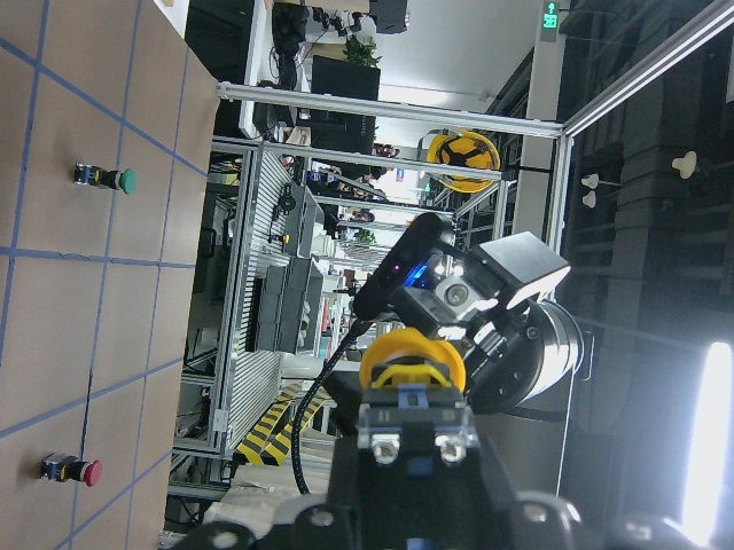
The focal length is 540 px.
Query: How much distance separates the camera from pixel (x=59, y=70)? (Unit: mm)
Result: 719 mm
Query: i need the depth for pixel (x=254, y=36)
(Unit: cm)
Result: 205.4 cm
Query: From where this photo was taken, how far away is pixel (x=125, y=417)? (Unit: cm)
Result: 102.1 cm
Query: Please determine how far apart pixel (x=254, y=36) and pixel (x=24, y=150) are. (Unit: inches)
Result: 62.1 in
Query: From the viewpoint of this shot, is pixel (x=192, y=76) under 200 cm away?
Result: Yes
